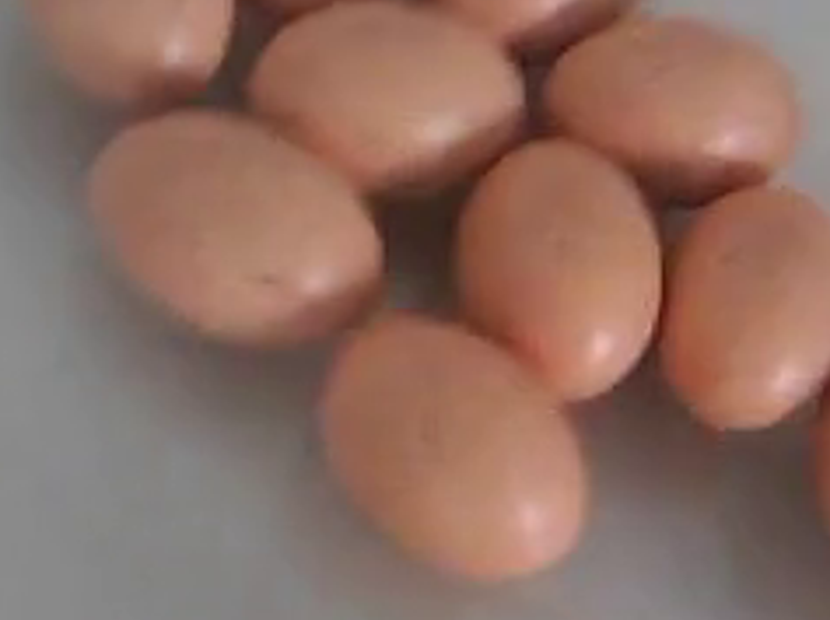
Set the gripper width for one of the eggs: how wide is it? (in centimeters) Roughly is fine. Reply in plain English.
Approximately 6cm.

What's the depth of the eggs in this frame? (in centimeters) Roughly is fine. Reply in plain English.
It's roughly 31cm from the lens.

